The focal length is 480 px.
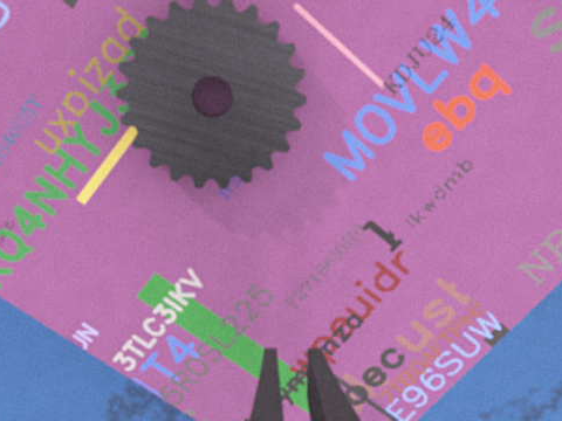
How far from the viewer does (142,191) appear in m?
0.120

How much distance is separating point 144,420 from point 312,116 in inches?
4.81

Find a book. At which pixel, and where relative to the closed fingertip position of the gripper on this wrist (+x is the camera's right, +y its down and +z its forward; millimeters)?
(322, 247), offset (8, -33, 2)

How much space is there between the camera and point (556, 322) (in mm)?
174

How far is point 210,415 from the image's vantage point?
5.54 inches

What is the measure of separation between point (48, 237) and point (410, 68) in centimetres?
10.1

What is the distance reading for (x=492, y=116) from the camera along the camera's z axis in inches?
4.92

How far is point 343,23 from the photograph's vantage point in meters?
0.114

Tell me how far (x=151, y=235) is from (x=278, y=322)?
0.140 ft

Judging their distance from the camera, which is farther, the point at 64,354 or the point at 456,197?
the point at 64,354

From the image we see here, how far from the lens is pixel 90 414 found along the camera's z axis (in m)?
0.163

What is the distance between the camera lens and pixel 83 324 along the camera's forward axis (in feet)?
0.420

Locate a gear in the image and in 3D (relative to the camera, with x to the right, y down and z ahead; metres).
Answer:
(196, 57), at (-0.019, -0.034, 0.104)

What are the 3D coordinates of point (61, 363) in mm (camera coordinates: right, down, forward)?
(-74, 52, 157)

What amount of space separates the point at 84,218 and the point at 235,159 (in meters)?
0.043

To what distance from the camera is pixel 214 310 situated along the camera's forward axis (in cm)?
13.1

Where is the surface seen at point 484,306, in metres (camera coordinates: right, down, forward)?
(0.058, 0.028, 0.140)

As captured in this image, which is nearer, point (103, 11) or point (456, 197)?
point (103, 11)

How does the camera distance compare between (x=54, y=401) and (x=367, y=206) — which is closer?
(x=367, y=206)
